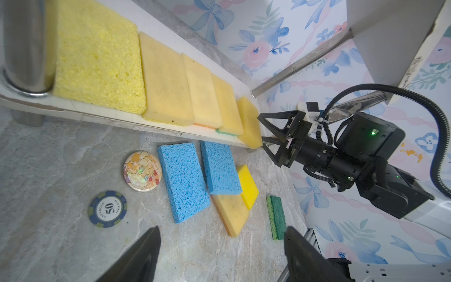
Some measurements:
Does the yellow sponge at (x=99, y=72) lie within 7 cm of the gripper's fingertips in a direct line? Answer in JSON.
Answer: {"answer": false}
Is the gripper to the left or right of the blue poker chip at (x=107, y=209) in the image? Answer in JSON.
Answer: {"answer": "right"}
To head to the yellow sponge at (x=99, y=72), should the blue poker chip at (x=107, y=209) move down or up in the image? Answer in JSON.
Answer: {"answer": "up"}
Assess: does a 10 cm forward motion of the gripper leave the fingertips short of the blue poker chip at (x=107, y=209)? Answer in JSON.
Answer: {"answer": false}
